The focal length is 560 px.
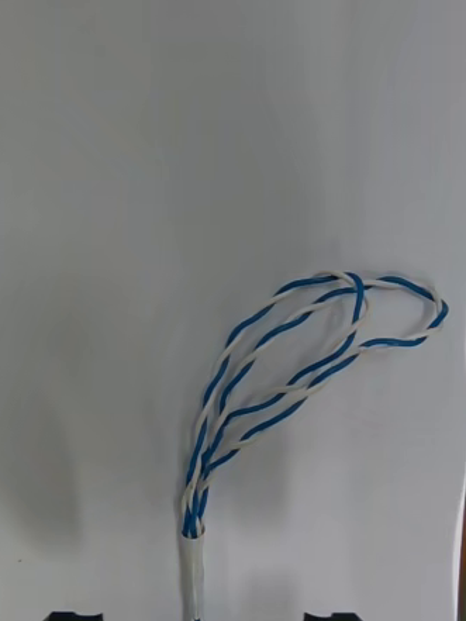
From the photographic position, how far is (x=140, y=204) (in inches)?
4.04

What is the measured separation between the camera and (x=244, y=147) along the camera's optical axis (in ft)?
0.338

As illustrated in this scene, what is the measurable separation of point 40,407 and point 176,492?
1.32 inches

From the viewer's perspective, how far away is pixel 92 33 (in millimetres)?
96

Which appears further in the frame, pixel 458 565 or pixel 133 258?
pixel 458 565

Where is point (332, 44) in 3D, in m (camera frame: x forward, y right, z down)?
(0.102, 0.017, -0.046)

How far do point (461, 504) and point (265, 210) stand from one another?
0.080 m

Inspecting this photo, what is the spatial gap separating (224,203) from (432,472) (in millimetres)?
74

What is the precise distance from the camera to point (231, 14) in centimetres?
9.8

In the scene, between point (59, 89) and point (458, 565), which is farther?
point (458, 565)

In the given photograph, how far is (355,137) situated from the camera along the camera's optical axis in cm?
10.5

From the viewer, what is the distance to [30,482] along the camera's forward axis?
0.111 m

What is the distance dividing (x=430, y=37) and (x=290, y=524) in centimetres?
9.9

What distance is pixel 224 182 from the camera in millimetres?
104

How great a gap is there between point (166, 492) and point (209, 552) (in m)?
0.018

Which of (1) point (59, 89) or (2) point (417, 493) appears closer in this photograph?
(1) point (59, 89)

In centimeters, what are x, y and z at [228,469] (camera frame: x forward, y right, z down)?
(11.6, -0.1, 3.4)

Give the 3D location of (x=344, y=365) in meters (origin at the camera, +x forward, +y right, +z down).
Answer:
(0.114, 0.023, 0.011)

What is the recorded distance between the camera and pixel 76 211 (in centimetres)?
10.1

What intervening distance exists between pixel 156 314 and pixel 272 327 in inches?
0.90

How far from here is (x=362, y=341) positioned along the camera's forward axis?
11.4cm
